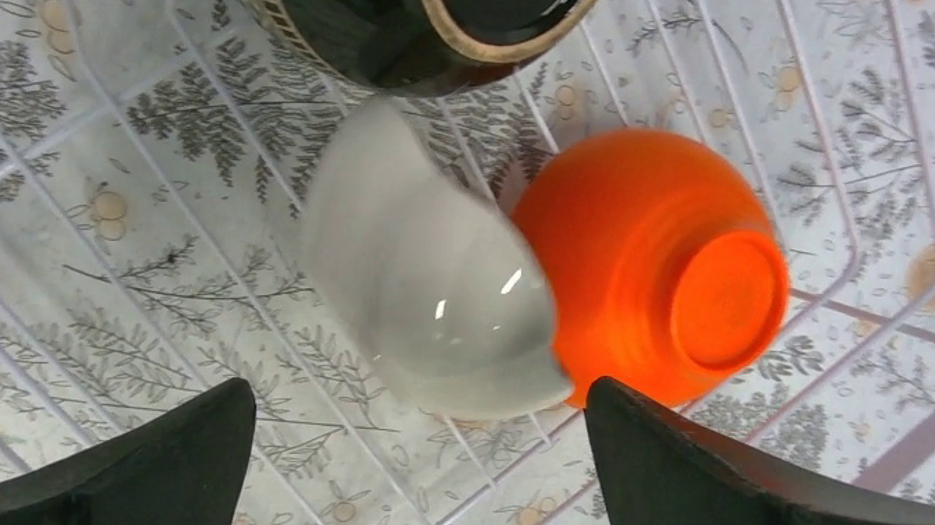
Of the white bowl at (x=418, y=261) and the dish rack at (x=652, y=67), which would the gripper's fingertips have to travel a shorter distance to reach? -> The white bowl
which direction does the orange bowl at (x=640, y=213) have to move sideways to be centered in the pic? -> Left
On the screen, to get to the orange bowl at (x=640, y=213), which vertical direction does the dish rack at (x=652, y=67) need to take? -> Down
